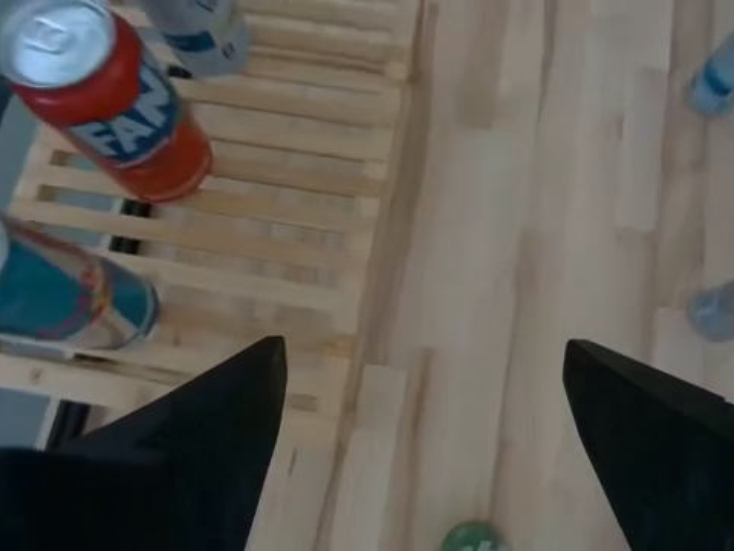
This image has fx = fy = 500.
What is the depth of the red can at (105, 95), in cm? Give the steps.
Actual size ≈ 5.7 cm
Edges: (66, 136), (148, 53)
Size in pixels = sqrt((148 - 66)^2 + (136 - 53)^2) = 117 px
Depth = focal length * actual size / size in pixels = 500 * 5.7 / 117 = 24.4 cm
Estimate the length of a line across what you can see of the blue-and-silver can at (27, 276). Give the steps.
Actual size ≈ 4.9 cm
Edges: (19, 336), (34, 230)
Size in pixels = sqrt((34 - 19)^2 + (336 - 230)^2) = 107 px
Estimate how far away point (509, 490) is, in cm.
45.0
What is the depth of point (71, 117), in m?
0.233
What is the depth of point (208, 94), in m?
0.355
